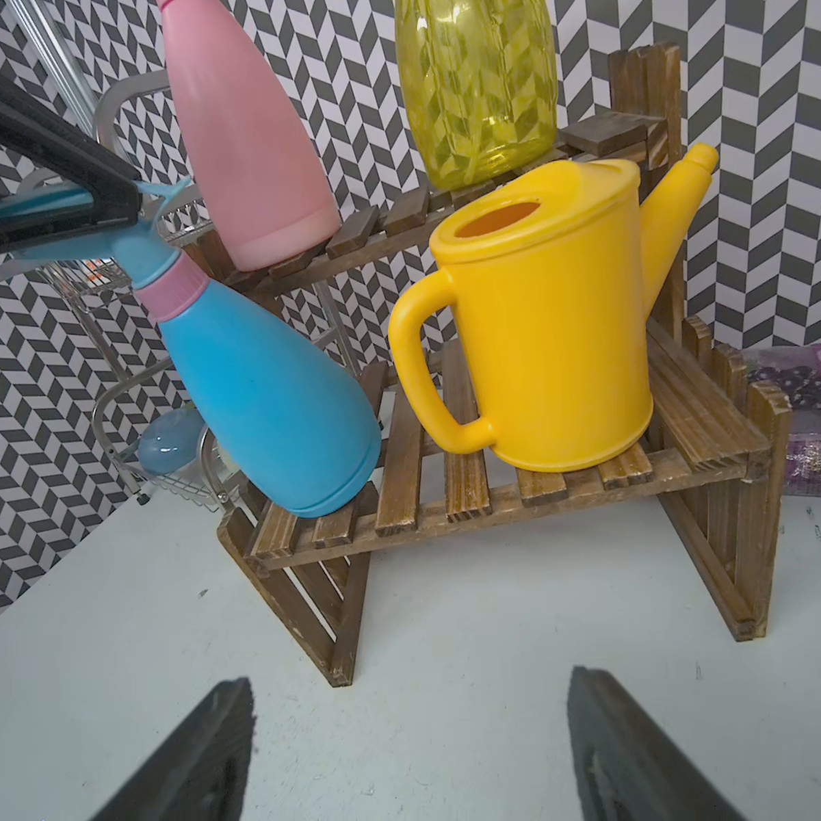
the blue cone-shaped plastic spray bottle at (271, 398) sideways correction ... left 6 cm
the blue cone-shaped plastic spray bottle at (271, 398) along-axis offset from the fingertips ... 16 cm
